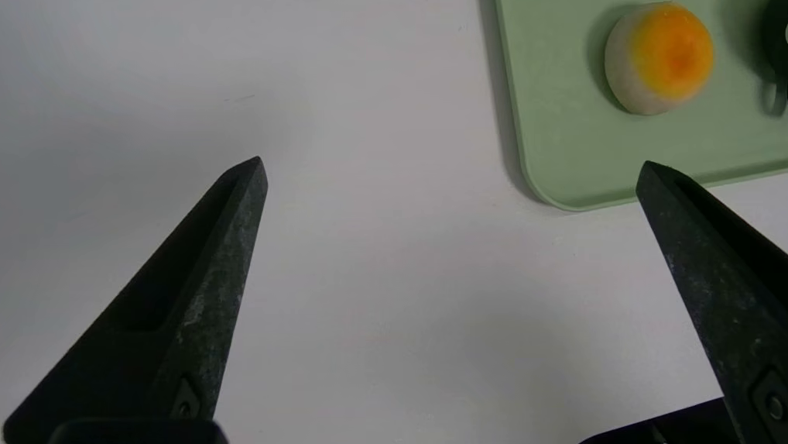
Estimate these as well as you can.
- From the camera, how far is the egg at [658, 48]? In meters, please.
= 0.280
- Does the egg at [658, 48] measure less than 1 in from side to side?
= no
